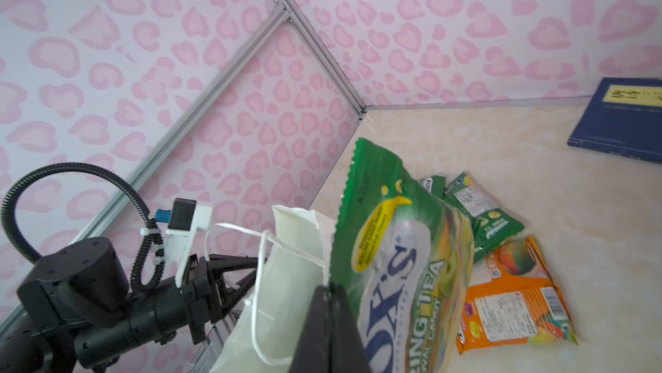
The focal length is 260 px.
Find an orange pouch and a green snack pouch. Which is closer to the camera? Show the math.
Orange pouch: pixel (514, 309), depth ≈ 34.4 cm
Green snack pouch: pixel (493, 225), depth ≈ 42.2 cm
Comparison: 34.4 < 42.2
Closer to the camera: orange pouch
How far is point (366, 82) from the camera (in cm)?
85.6
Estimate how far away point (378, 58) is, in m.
0.738
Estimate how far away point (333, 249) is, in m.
0.088
